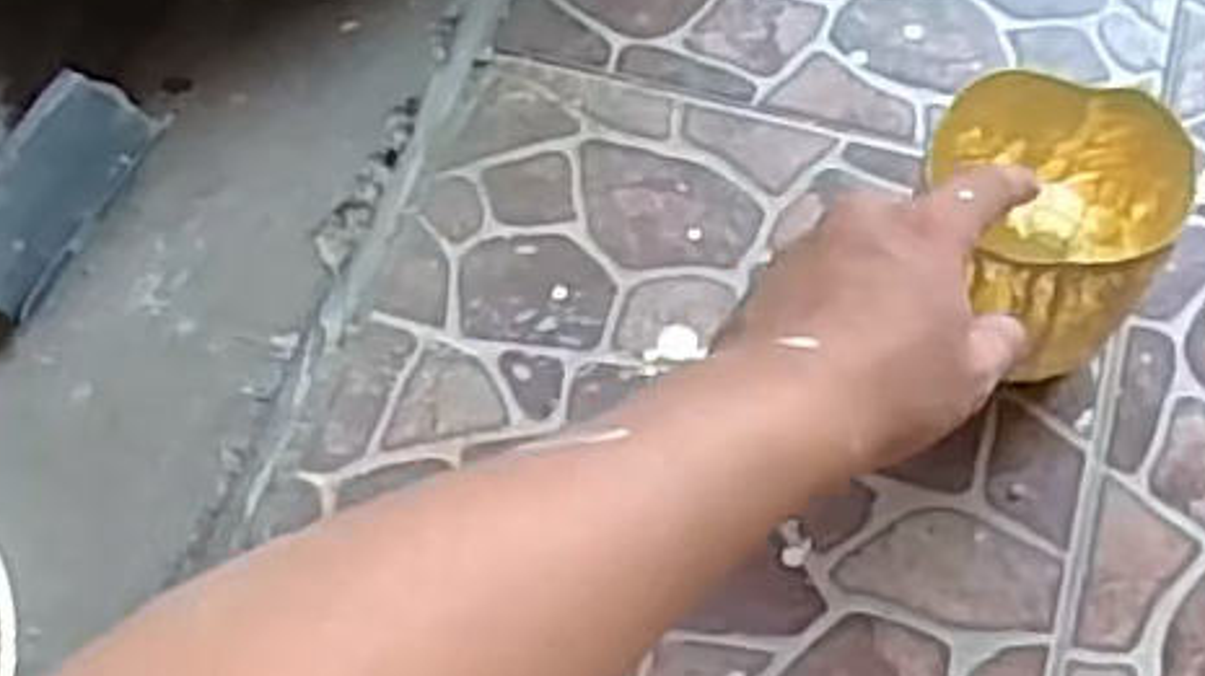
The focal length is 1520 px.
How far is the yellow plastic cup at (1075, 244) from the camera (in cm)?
56.6
